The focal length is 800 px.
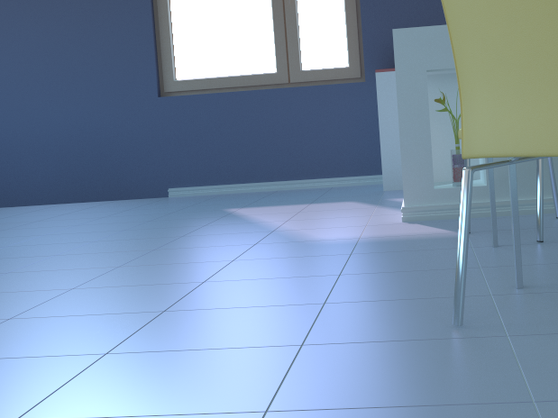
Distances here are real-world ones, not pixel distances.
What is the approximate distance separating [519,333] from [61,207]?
4.53 meters

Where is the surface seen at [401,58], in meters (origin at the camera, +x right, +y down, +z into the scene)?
(0.50, -0.62, 3.24)

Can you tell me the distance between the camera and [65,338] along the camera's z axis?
178 cm

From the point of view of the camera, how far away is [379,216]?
3.56 metres

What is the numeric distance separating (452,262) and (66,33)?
14.0ft

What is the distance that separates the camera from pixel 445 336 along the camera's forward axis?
59.5 inches

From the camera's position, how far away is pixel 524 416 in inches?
42.5

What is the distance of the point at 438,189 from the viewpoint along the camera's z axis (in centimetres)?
327

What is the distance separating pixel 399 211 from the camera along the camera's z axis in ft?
12.2

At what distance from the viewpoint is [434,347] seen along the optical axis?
4.75 feet

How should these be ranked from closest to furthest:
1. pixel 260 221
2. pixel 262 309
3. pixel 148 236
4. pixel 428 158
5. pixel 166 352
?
pixel 166 352 → pixel 262 309 → pixel 428 158 → pixel 148 236 → pixel 260 221

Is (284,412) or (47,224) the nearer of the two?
(284,412)

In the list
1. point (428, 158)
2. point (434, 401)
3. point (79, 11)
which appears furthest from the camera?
point (79, 11)

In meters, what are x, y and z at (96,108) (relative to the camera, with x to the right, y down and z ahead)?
(-1.30, -0.72, 5.81)

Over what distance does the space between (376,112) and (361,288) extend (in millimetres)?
3568

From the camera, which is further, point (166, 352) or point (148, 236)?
point (148, 236)

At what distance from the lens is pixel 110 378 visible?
1447 millimetres

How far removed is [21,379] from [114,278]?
100 cm

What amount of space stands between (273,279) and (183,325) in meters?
0.50

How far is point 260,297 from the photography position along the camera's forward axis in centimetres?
202

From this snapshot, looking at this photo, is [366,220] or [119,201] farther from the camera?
[119,201]

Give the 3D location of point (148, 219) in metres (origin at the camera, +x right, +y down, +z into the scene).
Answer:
(-0.68, 0.05, 4.28)

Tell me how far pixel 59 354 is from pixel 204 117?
163 inches
